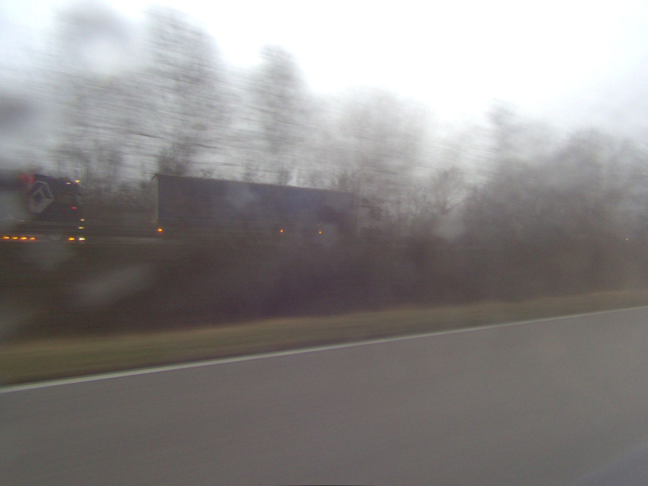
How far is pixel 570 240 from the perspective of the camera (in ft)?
57.0

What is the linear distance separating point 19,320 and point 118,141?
13.4 feet

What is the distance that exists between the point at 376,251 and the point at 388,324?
457 cm

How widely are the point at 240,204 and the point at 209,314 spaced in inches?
106

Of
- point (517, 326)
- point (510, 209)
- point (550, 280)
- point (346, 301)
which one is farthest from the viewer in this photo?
point (510, 209)

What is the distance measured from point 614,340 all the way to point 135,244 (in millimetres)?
9328

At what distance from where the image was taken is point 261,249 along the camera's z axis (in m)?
10.1

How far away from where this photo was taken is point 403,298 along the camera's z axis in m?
12.0

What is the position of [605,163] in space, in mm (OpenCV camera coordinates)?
(13832, -3763, 19479)

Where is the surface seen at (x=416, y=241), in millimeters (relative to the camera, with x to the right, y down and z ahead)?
(2856, -48, 12312)

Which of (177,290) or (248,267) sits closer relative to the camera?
(177,290)

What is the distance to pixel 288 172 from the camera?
12.3m

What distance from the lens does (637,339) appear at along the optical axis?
6.49 meters

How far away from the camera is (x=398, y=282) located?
477 inches

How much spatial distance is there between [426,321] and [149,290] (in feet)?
19.6

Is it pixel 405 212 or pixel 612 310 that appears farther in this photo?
pixel 405 212

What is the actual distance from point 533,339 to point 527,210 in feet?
38.4

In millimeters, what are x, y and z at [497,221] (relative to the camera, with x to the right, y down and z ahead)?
(6798, -808, 15557)

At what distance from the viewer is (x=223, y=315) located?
368 inches

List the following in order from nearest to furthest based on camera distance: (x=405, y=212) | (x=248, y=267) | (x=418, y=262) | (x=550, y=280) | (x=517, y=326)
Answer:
(x=517, y=326)
(x=248, y=267)
(x=418, y=262)
(x=405, y=212)
(x=550, y=280)

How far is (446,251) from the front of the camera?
13.2m

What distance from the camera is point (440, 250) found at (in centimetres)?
1295

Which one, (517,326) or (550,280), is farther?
(550,280)
